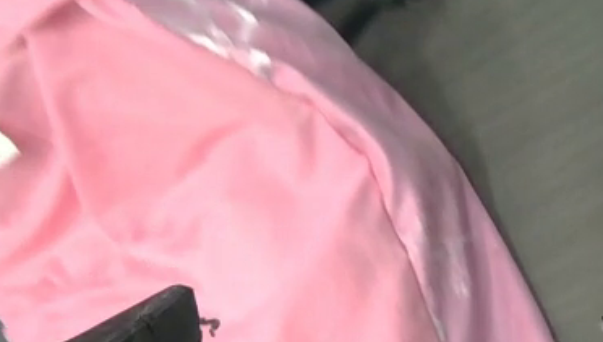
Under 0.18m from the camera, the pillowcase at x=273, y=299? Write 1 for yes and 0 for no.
0
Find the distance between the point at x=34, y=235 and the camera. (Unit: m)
Roughly 0.513m.
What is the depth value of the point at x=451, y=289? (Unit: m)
Roughly 0.349m.
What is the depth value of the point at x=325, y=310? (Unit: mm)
356mm from the camera.
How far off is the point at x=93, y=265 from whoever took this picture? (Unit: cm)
I'd estimate 49.7cm.
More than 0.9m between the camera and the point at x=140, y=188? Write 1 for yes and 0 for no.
0
